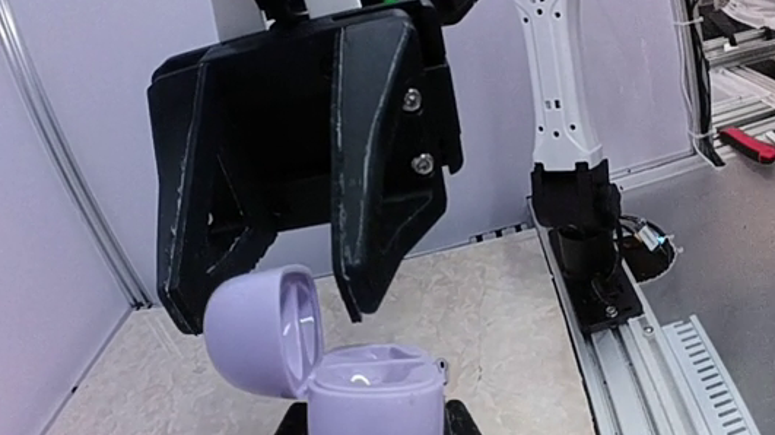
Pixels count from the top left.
**To tow the lid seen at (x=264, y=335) closer to the centre of the photo, which side of it should the rope be tied to, left or right? Format: JSON**
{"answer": "right"}

**Should the operator aim the camera further left or right to frame the lid in the middle? Format: JSON**
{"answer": "left"}

